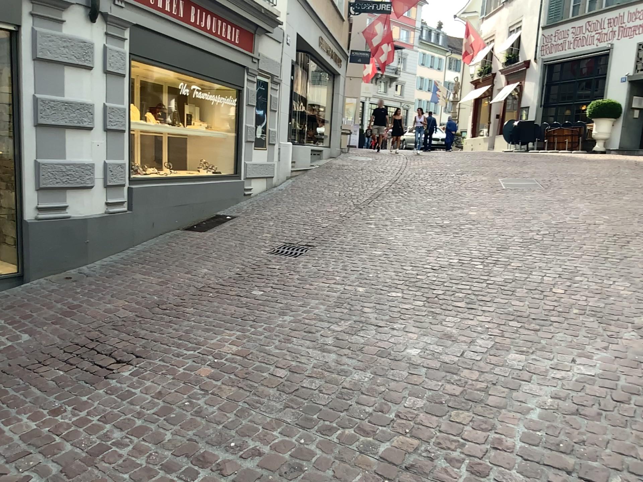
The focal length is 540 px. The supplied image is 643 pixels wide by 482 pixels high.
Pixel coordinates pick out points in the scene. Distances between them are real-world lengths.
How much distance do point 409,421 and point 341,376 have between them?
0.54 meters

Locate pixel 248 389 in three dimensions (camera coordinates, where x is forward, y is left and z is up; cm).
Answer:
(282, 36, -78)

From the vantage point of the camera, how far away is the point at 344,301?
4133 millimetres

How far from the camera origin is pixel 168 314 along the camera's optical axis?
3.98m

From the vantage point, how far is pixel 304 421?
2.50 metres

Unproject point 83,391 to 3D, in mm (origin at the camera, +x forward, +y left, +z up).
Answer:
(2898, 1263, -814)

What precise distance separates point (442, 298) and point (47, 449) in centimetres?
288

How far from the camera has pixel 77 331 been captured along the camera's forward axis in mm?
3715

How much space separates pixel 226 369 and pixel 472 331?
159 centimetres

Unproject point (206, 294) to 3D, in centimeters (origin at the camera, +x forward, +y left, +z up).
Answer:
(441, 91, -43)

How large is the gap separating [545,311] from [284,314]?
1884 millimetres

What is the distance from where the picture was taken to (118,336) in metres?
3.61

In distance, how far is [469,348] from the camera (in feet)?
10.5

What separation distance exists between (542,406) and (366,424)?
2.79ft

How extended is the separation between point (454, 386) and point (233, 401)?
1.13 meters

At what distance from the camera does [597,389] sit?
2.69m

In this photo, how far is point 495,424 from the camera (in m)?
2.41

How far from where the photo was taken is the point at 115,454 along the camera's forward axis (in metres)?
2.31
